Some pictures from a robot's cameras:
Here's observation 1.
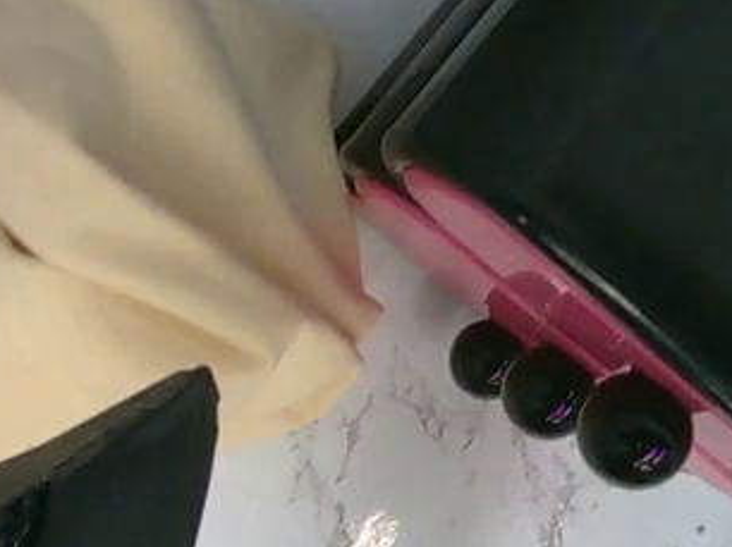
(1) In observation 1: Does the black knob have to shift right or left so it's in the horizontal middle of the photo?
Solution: left
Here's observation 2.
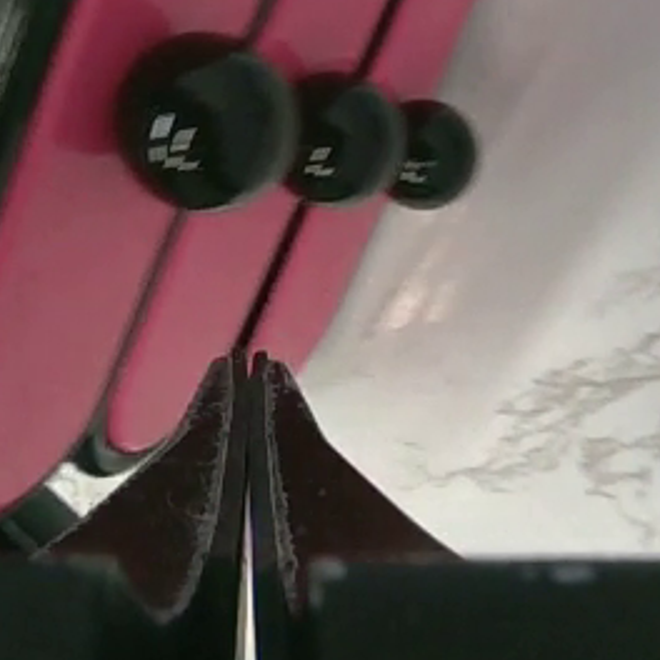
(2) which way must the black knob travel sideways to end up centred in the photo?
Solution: right
